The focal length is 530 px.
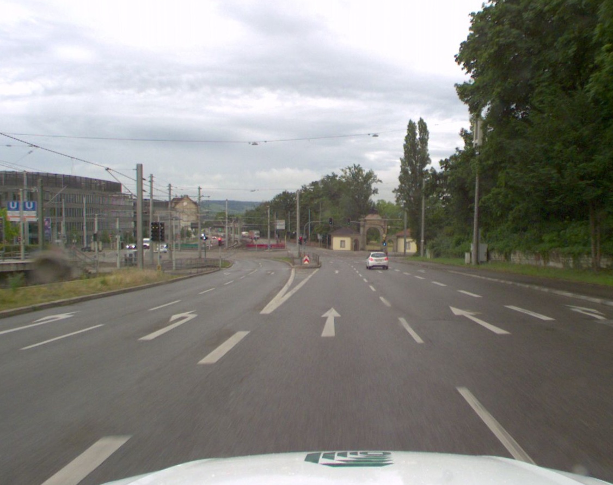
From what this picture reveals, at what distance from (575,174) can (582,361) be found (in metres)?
15.6

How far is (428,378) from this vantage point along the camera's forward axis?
19.6 ft

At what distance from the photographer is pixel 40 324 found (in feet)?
39.1

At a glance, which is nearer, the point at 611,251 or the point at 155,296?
the point at 155,296

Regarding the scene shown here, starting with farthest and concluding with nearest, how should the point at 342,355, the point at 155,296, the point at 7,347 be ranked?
the point at 155,296 > the point at 7,347 > the point at 342,355

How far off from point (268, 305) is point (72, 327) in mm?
5060

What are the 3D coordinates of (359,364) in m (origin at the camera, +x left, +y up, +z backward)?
(-0.72, -1.59, -6.89)

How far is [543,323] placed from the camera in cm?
1010

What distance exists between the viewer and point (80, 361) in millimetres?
7637

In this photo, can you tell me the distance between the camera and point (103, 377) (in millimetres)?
6678

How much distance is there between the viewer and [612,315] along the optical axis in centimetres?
1127

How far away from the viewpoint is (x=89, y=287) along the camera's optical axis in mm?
20575

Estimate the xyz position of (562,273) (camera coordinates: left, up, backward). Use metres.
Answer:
(-11.99, -1.41, -23.82)

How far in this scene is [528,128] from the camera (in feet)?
75.2

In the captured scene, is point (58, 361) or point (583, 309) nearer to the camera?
point (58, 361)

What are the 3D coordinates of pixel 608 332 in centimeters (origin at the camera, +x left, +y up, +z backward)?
(-522, -154, -873)

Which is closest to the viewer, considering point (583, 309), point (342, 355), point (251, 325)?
point (342, 355)

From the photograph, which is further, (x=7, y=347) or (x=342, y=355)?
(x=7, y=347)

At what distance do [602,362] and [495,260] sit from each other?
32.1m

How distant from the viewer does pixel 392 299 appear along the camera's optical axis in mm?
15395

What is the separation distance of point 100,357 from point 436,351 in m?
4.89

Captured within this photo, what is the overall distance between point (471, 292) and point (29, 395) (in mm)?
14324

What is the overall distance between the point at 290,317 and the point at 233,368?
518cm
